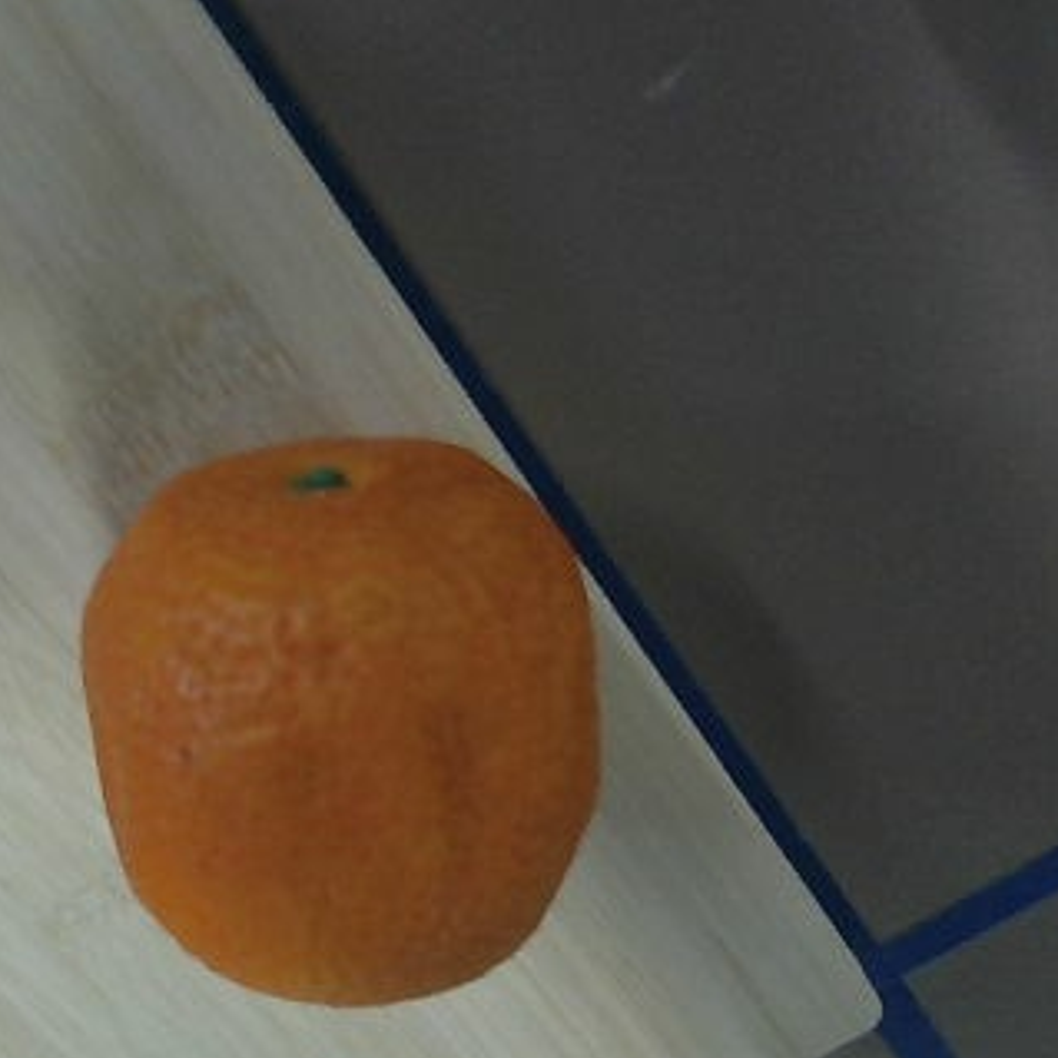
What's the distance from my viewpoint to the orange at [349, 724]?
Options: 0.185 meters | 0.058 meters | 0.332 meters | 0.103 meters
0.185 meters
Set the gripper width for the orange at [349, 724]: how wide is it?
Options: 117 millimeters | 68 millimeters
68 millimeters
